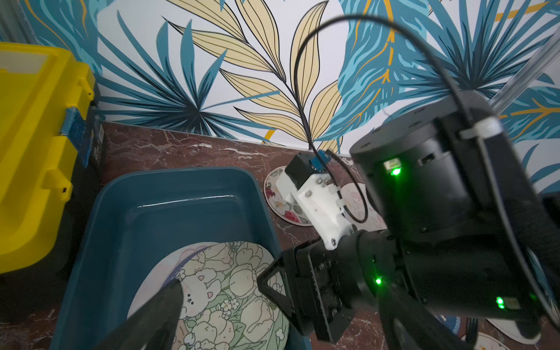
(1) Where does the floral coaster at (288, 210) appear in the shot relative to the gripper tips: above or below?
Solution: The floral coaster at (288, 210) appears above the gripper tips in the shot.
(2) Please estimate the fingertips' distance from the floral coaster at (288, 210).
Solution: Estimated at 0.354 m.
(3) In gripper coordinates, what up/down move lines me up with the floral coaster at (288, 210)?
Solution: Move 0.184 m down.
